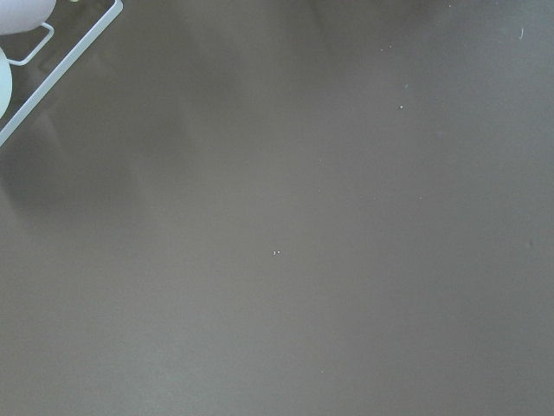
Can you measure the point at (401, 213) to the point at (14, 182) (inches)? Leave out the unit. 14.2
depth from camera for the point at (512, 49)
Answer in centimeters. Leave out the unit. 35.3
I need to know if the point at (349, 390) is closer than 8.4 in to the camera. no
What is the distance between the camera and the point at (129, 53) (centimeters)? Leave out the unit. 35.3
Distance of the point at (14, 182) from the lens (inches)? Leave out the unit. 14.6
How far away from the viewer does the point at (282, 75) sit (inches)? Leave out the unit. 14.0
